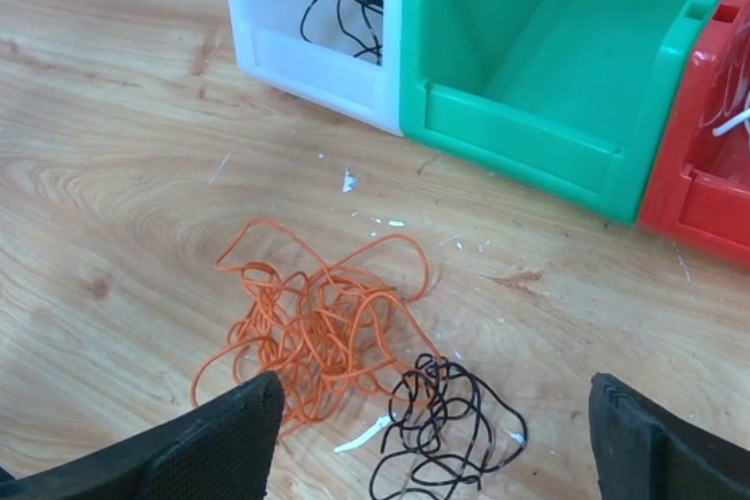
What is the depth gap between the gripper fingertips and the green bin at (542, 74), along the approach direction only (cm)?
20.2 cm
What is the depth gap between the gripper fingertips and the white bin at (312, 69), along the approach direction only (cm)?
20.5 cm
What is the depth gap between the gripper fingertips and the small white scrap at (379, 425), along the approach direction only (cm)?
5.2 cm
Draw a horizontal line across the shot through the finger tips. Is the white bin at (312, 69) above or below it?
above
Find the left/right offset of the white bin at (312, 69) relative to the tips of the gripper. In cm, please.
7.0 cm left
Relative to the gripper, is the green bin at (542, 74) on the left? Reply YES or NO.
NO
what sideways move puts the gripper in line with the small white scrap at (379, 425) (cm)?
3.1 cm left
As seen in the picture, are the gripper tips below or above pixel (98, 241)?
below
